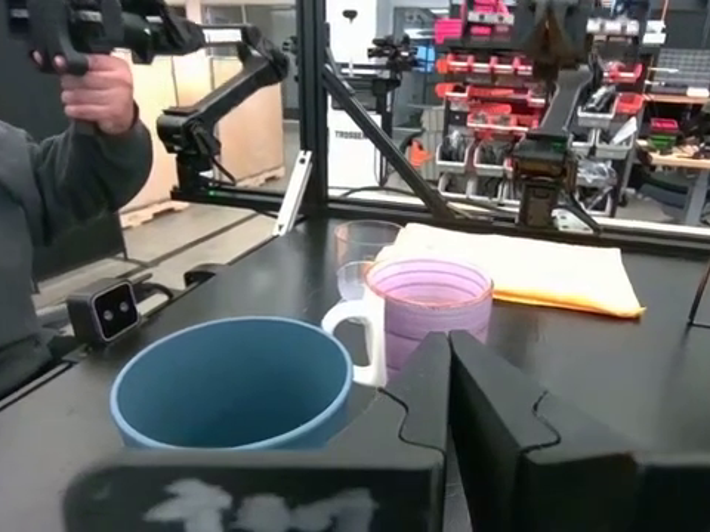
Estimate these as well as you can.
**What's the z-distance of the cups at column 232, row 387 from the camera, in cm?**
The cups at column 232, row 387 appear at a camera distance of 22.3 centimeters.

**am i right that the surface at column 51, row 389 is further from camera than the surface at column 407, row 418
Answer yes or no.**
yes

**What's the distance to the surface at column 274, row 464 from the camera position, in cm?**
From the viewpoint of this photo, the surface at column 274, row 464 is 3.6 centimeters away.

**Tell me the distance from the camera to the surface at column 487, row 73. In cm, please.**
The distance between the lens and the surface at column 487, row 73 is 217.3 centimeters.

